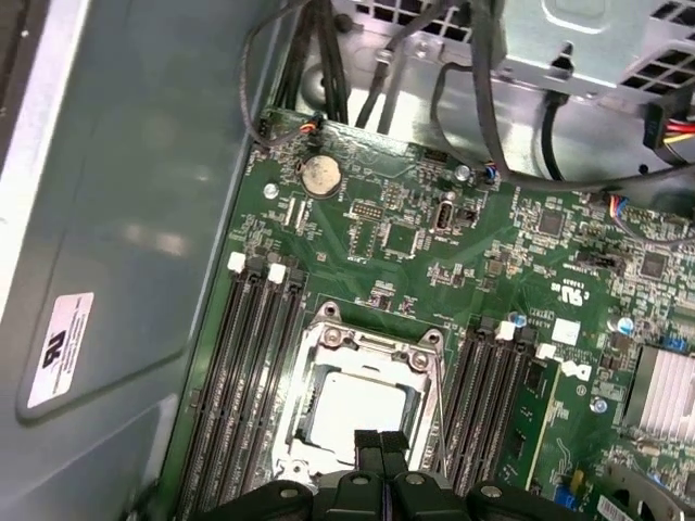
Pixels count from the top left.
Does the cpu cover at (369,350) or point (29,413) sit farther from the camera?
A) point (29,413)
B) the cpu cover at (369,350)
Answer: B)
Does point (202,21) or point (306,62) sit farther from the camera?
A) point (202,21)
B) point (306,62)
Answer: B)
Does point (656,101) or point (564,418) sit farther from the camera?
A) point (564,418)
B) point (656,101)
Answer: A)
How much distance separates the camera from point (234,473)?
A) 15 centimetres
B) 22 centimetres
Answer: B)
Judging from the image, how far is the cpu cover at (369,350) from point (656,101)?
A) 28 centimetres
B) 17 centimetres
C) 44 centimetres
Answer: B)
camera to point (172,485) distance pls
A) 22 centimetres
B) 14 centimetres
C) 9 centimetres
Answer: A)
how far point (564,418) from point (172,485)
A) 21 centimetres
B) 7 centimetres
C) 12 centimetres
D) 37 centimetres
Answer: A)
